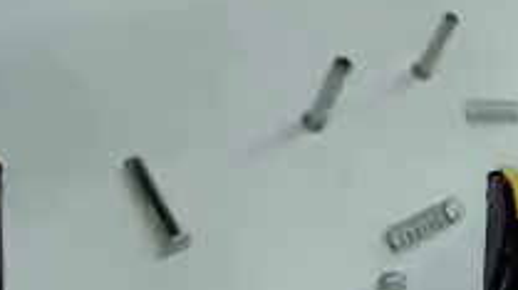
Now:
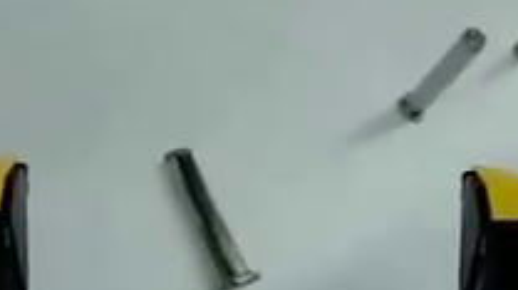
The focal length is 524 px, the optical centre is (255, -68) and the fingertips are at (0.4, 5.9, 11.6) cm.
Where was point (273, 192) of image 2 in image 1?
[211, 182]
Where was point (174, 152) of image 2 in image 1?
[130, 159]
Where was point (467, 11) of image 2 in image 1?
[371, 41]
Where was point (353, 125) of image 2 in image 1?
[272, 130]
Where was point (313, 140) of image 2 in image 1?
[236, 145]
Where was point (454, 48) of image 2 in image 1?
[331, 73]
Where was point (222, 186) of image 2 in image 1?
[166, 180]
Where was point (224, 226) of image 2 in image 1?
[167, 205]
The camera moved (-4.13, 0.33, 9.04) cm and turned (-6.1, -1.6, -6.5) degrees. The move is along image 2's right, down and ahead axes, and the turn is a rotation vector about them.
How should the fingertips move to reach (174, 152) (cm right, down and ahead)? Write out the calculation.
Match in image 1: (130, 159)
Lens distortion: too large to triangulate
Depth by eye ≈ 18.5 cm
Right of the camera ≈ -3.0 cm
Down from the camera ≈ 8.3 cm
From the fingertips = (right, down, depth) − fingertips = (-3.0, 8.3, 18.5) − (0.4, 5.9, 11.6) = (-3.4, 2.4, 6.9) cm
Would the fingertips close on that exact spot? no
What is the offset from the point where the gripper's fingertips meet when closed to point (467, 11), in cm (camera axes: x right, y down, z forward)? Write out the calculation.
Match in image 1: (371, 41)
Lens distortion: too large to triangulate
Depth by eye ≈ 31.8 cm
Right of the camera ≈ 13.8 cm
Down from the camera ≈ 5.1 cm
From the fingertips = (right, down, depth) − fingertips = (13.8, 5.1, 31.8) − (0.4, 5.9, 11.6) = (13.4, -0.8, 20.2) cm
Would the fingertips close on that exact spot? no
